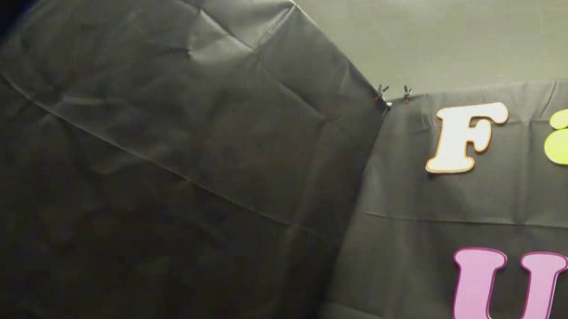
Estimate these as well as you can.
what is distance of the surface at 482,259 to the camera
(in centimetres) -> Somewhere near 56.0 cm.
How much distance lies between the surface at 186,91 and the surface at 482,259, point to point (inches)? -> Close to 31.9 in.
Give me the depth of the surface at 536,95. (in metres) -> Its depth is about 0.694 m.
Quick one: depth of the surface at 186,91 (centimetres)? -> 56.8 cm or so.
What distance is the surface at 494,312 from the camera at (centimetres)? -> 45.2 cm, roughly.
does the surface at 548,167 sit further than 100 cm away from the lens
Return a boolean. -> false
